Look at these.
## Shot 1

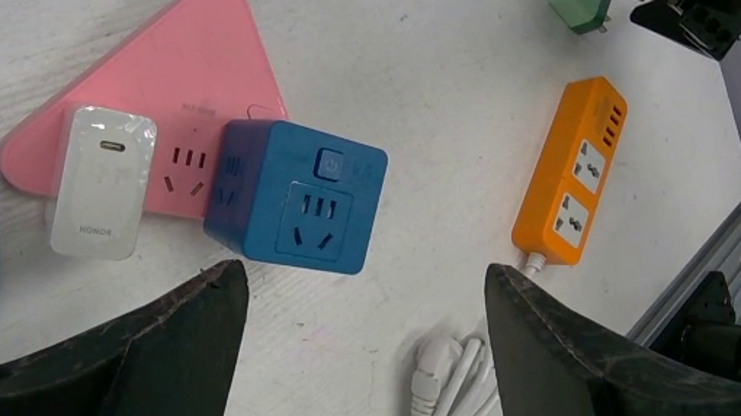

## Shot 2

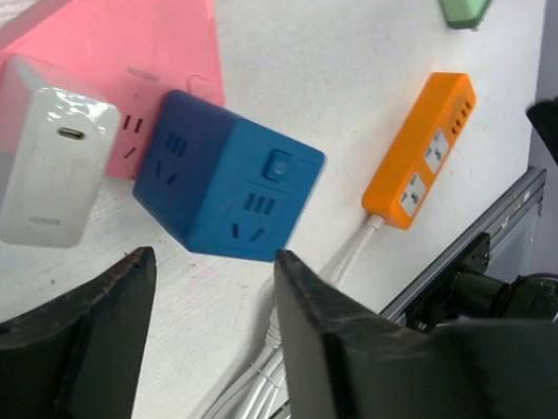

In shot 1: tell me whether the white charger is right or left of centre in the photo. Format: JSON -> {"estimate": "left"}
